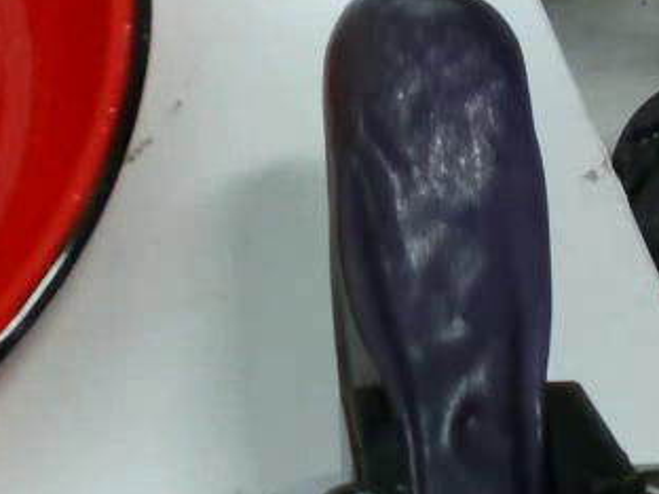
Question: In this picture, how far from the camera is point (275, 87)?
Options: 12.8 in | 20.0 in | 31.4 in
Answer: 12.8 in

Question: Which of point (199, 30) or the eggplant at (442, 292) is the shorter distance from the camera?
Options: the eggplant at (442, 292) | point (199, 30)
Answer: the eggplant at (442, 292)

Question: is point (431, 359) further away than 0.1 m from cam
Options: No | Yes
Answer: Yes

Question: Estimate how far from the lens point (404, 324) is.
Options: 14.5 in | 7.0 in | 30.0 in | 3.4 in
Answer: 7.0 in

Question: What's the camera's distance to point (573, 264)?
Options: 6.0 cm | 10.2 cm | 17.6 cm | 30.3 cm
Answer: 30.3 cm

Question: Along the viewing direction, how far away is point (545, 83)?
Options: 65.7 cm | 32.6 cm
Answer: 32.6 cm

